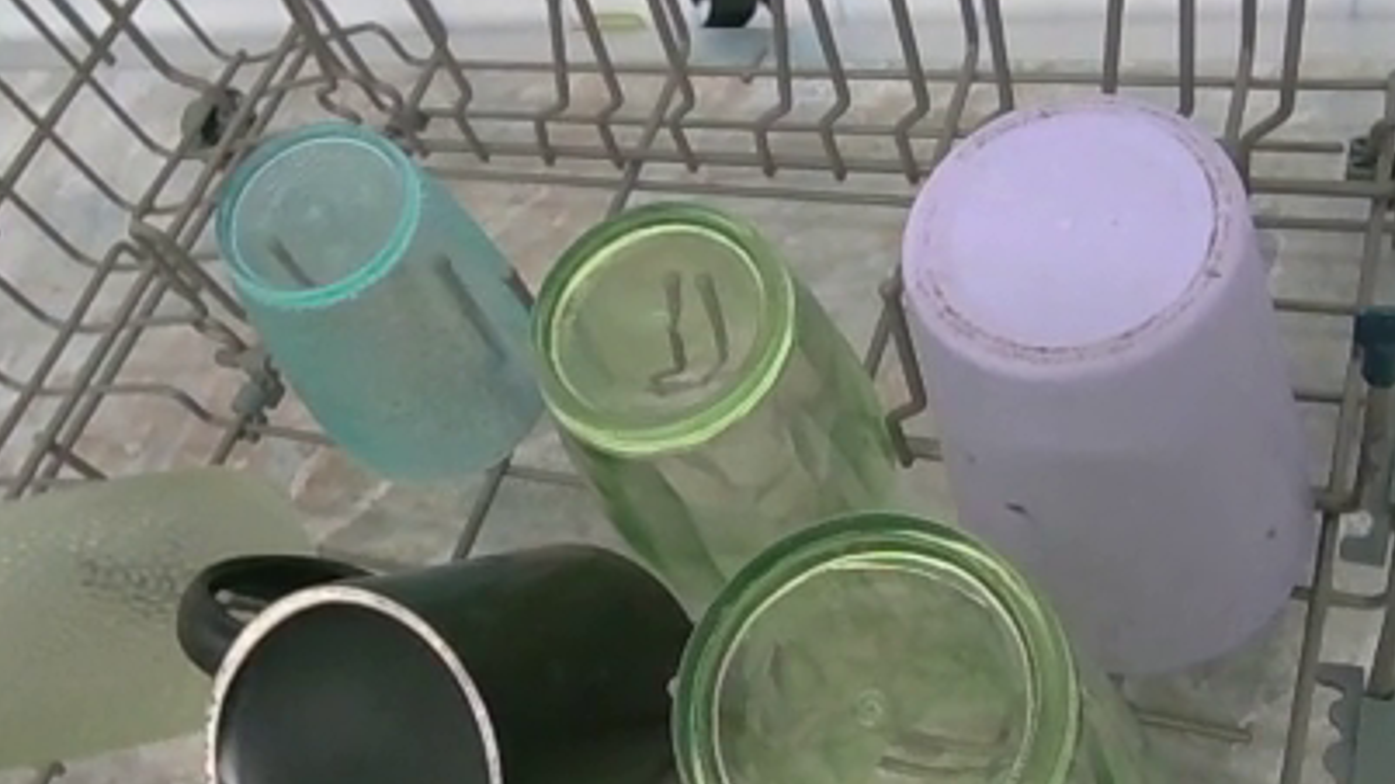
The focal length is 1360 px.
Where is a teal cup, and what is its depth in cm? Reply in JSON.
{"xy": [373, 300], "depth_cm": 34.5}
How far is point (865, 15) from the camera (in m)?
0.565
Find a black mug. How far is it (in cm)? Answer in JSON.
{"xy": [407, 751], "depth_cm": 28.2}
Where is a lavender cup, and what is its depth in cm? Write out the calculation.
Location: (1101, 386)
Endpoints: (939, 427), (1281, 351)
Apparent size = √((1281 − 939)² + (427 − 351)²) = 350 px
True size ≈ 6.5 cm
Depth = focal length × true size ÷ apparent size = 1360 × 6.5 ÷ 350 = 25.3 cm
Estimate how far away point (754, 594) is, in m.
0.212
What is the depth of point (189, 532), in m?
0.370
